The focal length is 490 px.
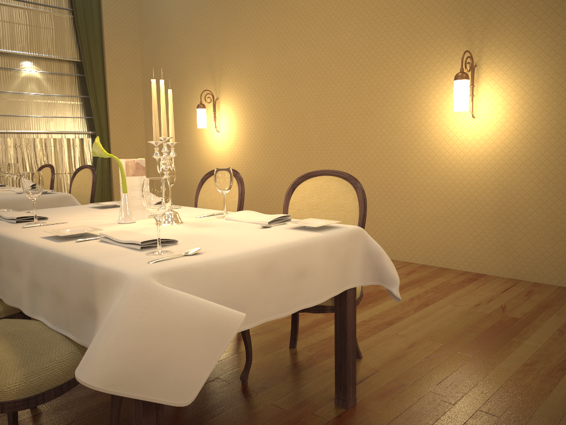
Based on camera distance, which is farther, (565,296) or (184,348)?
(565,296)

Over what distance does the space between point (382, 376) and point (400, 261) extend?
2.37 m

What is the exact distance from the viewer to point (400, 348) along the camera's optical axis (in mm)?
2604

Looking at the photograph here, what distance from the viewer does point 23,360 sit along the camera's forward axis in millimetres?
1393

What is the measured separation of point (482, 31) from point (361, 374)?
294 cm

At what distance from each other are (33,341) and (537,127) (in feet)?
11.8

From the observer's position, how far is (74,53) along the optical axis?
6.63m

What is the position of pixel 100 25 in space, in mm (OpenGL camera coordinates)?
(-2515, 2576, -6770)

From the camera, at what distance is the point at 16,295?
1813 millimetres

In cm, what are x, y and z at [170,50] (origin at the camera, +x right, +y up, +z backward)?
(-153, 221, -669)

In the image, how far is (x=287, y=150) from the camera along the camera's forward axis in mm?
5414

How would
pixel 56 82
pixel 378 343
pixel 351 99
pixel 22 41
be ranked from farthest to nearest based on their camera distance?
pixel 56 82
pixel 22 41
pixel 351 99
pixel 378 343

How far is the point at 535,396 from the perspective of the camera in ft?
6.84

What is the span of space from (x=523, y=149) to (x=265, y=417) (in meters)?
2.93

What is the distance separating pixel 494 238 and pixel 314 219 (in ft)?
8.38

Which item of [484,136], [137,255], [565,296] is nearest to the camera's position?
[137,255]

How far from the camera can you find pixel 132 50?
7101mm

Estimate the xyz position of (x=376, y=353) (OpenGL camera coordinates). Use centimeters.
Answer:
(48, -73, -254)

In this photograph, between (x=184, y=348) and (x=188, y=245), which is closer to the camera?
(x=184, y=348)

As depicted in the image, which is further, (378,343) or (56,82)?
(56,82)

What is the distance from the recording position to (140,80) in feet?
23.7

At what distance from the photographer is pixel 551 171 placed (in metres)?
3.64

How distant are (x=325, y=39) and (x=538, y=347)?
11.5 feet
